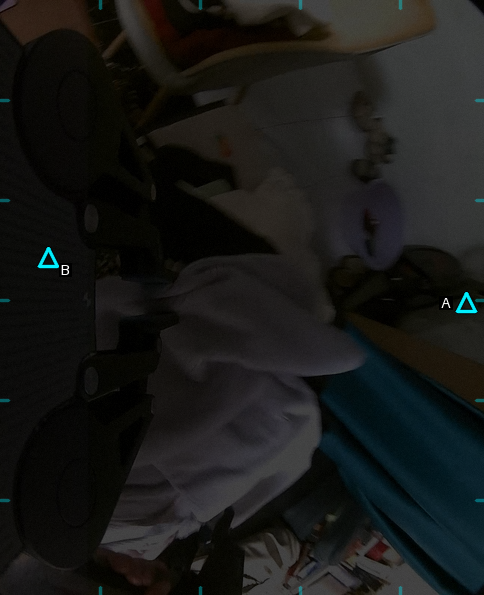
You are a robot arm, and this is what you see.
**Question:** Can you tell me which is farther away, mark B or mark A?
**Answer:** mark A

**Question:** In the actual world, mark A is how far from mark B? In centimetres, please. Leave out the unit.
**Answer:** 155.1

